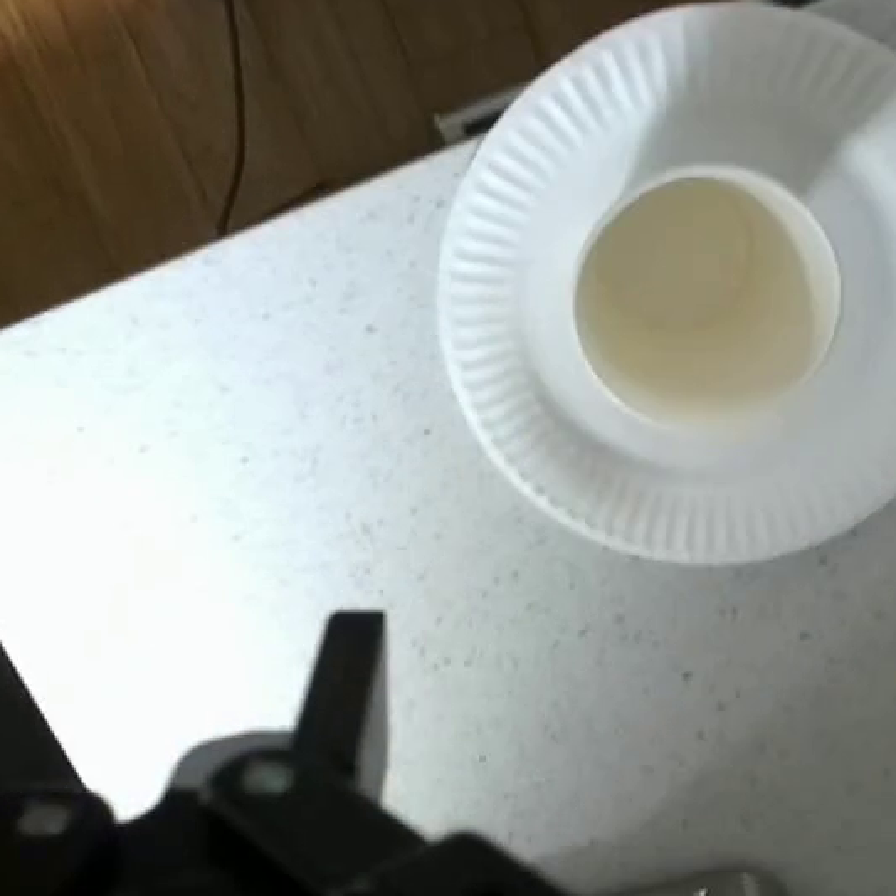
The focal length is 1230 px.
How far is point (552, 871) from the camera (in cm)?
62.4
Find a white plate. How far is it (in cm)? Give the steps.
Pixel: (750, 84)
Endpoints: (722, 5), (722, 562)
Size in pixels = 562 − 5 = 557 px
True size ≈ 22.3 cm
Depth = focal length × true size / size in pixels = 1230 × 22.3 / 557 = 49.2 cm
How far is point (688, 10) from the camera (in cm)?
45.8
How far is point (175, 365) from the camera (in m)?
0.532
